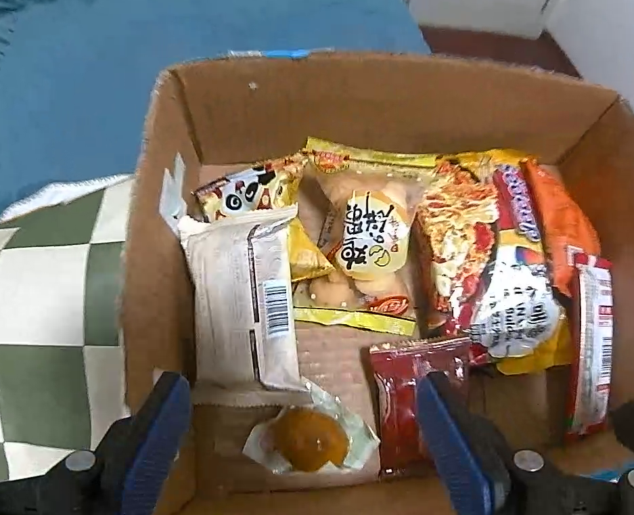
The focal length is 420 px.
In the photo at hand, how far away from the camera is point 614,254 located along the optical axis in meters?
0.277

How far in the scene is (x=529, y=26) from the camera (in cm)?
176.7

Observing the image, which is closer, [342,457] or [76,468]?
[76,468]

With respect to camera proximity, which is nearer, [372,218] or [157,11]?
[372,218]

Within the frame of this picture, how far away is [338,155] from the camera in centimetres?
26.3

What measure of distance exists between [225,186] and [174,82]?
0.080m

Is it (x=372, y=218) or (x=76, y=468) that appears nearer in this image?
(x=76, y=468)

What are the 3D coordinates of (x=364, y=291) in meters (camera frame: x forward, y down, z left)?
(0.263, 0.021, -0.030)

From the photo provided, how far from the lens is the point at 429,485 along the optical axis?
21.9 cm

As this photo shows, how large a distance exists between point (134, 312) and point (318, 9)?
1022 millimetres

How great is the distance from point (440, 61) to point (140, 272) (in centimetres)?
21.3

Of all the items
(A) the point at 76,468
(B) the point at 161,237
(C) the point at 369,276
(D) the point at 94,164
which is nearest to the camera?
(A) the point at 76,468

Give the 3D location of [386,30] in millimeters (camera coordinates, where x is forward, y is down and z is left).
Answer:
(938, -579, -180)

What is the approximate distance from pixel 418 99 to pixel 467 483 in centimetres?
24.5

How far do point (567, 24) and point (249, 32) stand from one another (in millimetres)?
1745

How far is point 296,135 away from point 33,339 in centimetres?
23.8

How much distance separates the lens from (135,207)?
7.40 inches

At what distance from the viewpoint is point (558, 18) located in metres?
1.644

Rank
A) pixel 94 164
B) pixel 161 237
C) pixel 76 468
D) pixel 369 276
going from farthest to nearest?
1. pixel 94 164
2. pixel 369 276
3. pixel 161 237
4. pixel 76 468

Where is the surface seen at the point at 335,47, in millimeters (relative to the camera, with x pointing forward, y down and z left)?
(895, -497, -47)

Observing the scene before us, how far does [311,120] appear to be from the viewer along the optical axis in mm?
275

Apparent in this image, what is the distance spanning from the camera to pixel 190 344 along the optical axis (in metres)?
0.251

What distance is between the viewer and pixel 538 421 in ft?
0.854
